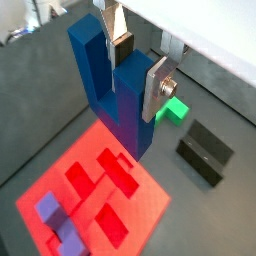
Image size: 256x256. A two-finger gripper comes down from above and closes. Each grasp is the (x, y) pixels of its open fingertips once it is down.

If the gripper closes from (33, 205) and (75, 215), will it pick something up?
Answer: Yes

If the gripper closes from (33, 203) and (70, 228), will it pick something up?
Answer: Yes

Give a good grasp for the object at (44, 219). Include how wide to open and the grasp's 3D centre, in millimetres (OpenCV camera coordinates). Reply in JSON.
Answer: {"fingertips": [[42, 229], [64, 198]], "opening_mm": 51, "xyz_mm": [-133, 118, 291]}

